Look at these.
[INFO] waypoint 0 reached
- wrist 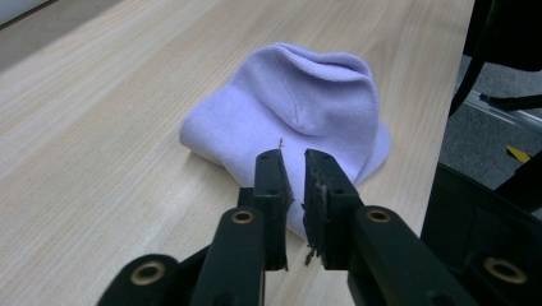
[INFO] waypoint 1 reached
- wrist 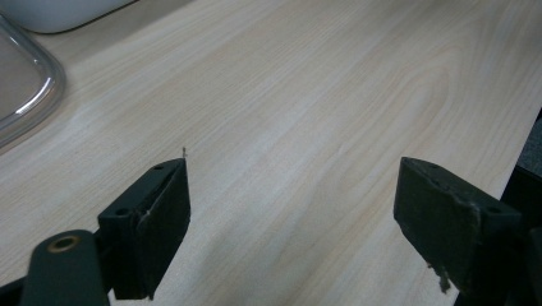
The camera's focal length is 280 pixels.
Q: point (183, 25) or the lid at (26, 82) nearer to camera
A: the lid at (26, 82)
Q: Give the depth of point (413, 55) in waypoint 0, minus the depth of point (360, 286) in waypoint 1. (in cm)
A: 10.7 centimetres
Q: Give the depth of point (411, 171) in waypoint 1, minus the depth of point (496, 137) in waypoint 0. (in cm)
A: -98.6 centimetres
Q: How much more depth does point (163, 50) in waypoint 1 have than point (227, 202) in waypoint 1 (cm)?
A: 5.5 centimetres
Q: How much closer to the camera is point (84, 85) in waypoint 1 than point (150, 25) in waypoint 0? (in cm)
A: 2.8 centimetres
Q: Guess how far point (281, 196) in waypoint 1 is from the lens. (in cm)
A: 13.8 centimetres
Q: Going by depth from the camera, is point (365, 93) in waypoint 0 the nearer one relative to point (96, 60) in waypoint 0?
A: yes
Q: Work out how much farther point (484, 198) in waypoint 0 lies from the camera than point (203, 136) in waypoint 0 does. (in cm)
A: 23.5 centimetres
